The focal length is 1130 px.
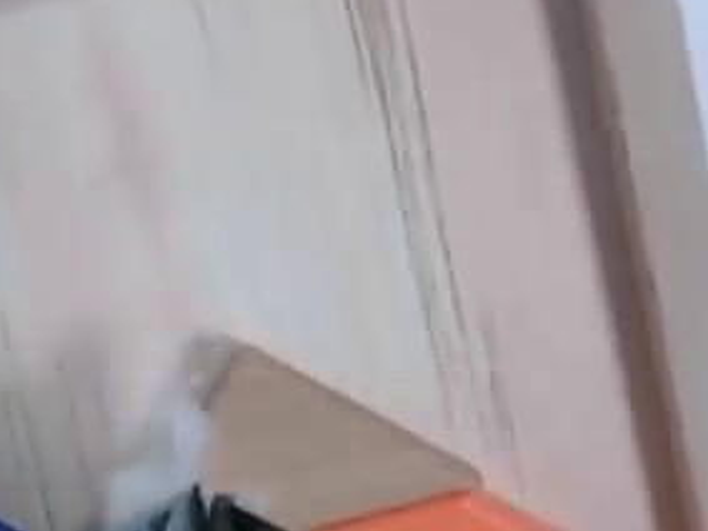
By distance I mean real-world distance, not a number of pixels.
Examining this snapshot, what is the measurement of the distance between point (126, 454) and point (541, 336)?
0.167 feet

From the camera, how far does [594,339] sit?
13.5 centimetres

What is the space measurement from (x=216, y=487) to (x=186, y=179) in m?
0.037

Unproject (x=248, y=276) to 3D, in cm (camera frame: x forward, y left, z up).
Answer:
(13.1, 1.2, -0.1)

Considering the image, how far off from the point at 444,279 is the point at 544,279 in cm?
1.1

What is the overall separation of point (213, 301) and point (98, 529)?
0.105 feet

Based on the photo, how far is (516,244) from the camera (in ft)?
0.435

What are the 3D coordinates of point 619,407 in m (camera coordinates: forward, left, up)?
(0.137, -0.031, -0.017)

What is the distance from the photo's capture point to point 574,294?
13.4cm

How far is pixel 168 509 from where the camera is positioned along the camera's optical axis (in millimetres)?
122

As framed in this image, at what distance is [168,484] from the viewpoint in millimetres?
135

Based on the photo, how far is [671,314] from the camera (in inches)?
5.19

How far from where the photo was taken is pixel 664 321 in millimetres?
132

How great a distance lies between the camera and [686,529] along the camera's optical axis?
0.140 metres
